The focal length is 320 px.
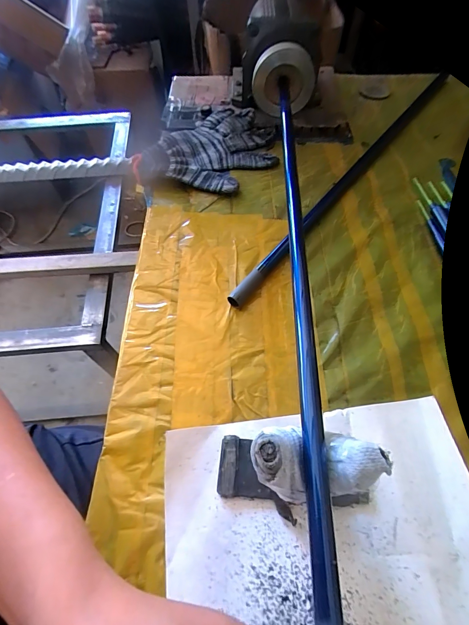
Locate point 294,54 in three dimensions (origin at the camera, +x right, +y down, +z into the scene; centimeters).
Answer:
(6.6, -28.5, 35.8)

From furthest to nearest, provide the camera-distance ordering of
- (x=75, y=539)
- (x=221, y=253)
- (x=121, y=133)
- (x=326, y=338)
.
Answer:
(x=121, y=133)
(x=221, y=253)
(x=326, y=338)
(x=75, y=539)

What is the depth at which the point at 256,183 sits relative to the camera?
1.306 ft

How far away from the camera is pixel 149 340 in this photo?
301 millimetres

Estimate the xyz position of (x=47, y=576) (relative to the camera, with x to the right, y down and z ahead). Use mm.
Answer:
(-89, 127, 155)

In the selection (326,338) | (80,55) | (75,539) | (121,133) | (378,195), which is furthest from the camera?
(80,55)

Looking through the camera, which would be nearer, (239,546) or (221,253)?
(239,546)

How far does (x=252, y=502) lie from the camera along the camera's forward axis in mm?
237

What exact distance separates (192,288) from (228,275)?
39mm

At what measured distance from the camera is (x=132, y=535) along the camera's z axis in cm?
22.8

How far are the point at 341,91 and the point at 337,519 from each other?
54.6cm

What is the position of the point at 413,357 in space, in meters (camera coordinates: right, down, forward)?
(0.158, 0.040, 0.285)

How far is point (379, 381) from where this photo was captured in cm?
27.6

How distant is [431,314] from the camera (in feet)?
1.007

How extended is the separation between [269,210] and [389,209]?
0.449 ft

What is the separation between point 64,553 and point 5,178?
2.798ft

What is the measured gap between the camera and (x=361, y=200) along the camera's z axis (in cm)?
37.6

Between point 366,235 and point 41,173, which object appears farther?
point 41,173

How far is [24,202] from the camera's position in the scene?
1.378 meters

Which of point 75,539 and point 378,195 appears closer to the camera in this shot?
point 75,539

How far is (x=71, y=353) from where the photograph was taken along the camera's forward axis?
1.063 meters

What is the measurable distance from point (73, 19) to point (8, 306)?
99.3 cm

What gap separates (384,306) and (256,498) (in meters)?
0.206
